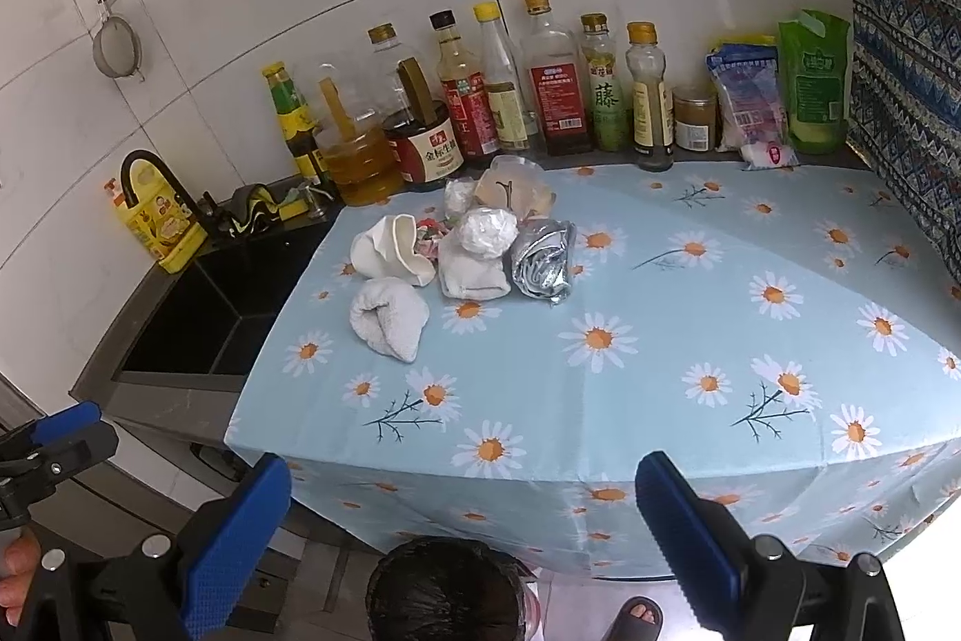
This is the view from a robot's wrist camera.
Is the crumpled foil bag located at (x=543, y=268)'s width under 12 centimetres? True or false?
true
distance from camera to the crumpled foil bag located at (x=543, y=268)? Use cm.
36.6 centimetres
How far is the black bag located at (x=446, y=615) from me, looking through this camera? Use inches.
24.5 inches
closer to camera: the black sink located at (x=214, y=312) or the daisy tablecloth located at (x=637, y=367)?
the daisy tablecloth
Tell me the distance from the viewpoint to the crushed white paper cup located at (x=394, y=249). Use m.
0.423 metres
